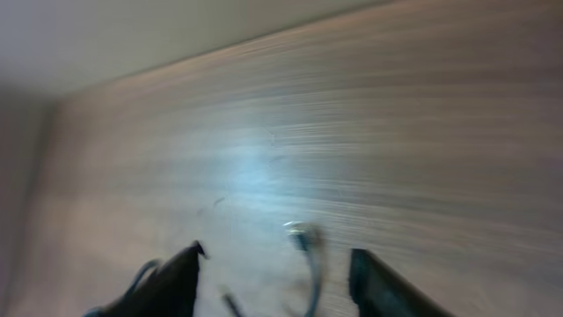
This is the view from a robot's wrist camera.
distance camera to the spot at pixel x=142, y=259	493mm.
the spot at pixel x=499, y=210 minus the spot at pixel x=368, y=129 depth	-75mm.
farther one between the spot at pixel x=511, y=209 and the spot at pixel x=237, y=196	The spot at pixel x=237, y=196.
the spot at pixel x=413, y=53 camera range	303mm.
